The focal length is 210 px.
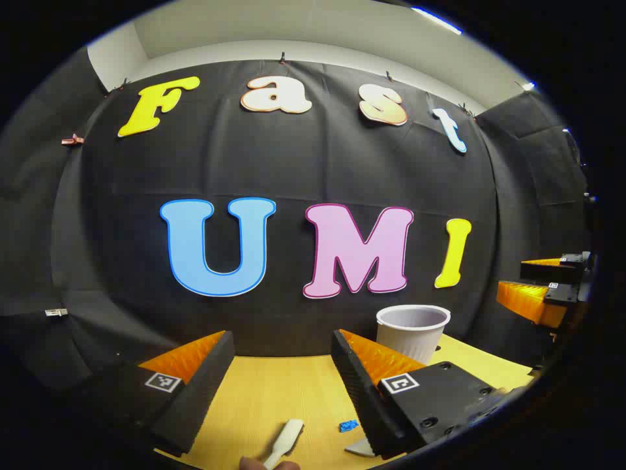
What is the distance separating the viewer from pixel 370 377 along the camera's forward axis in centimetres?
8.1

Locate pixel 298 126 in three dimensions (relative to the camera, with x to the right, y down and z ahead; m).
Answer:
(-0.036, -0.421, 0.630)

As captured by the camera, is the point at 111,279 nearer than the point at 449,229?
Yes

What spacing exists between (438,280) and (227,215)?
831 millimetres

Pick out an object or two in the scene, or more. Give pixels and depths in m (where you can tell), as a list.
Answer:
- white ribbed garbage bin (413, 332): 0.481 m
- bench (281, 398)
- small broom (285, 440)

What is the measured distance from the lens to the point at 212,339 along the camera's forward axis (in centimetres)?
12.1

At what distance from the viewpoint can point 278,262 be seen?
606 millimetres

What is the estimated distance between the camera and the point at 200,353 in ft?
0.320

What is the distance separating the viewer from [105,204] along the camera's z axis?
1.568 ft

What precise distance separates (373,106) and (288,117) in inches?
15.57

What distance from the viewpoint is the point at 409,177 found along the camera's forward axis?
27.76 inches

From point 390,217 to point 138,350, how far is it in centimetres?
111.8

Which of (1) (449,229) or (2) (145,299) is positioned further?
(1) (449,229)

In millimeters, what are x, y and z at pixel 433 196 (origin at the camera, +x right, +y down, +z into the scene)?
(486, -170, 724)

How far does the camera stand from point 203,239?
21.81 inches

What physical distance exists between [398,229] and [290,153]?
45.5cm

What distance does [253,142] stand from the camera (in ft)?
1.968
